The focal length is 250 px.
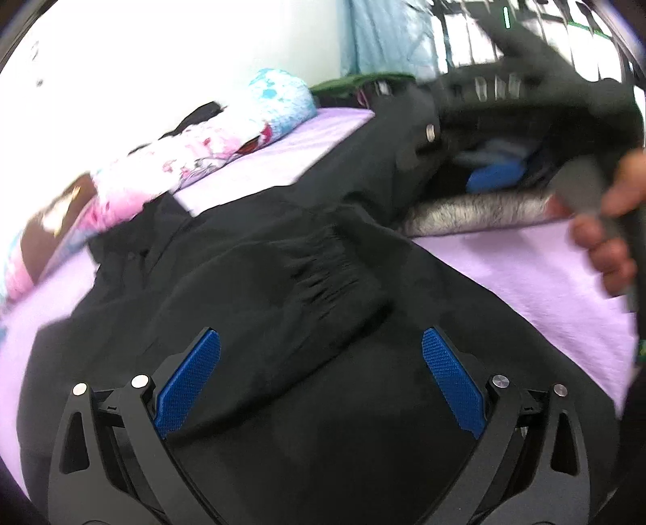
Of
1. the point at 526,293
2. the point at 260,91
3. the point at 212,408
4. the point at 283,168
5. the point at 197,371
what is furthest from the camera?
the point at 260,91

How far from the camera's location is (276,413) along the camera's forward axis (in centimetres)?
15.4

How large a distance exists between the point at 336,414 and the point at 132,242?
42.2 centimetres

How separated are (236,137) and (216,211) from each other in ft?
1.635

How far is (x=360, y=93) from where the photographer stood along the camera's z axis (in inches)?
31.03

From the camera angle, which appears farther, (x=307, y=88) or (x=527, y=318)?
(x=307, y=88)

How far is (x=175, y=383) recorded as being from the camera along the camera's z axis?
7.0 cm

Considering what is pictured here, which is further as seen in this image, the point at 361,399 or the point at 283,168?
the point at 283,168

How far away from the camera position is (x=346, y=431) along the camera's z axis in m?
0.135

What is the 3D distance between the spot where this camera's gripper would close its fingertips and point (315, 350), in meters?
0.059

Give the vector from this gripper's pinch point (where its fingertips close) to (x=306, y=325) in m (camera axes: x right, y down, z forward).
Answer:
(-0.010, 0.014, 0.058)

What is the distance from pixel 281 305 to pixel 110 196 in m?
0.783

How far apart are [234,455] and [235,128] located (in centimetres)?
86.8

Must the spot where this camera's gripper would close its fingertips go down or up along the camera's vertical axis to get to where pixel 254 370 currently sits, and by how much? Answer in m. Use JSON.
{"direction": "down", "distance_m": 0.044}

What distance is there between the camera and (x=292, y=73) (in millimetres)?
1030

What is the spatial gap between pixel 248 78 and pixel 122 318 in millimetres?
1210

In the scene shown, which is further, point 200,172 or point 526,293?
point 200,172

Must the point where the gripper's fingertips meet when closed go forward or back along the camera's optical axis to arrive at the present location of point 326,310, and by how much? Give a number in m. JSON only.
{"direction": "forward", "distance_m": 0.069}

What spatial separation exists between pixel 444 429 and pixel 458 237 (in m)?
0.236

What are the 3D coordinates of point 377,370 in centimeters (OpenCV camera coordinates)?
(4.3, 8.0, 17.0)

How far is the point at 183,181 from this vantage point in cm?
66.8

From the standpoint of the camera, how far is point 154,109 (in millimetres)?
789

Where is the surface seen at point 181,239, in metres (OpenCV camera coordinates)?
(-0.207, -0.036, 0.335)

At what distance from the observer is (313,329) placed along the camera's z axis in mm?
188

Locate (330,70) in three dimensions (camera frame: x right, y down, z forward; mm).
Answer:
(63, -1094, 1108)

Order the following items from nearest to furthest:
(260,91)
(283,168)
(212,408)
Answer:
(212,408) → (283,168) → (260,91)

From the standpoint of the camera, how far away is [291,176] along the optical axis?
1.740 feet
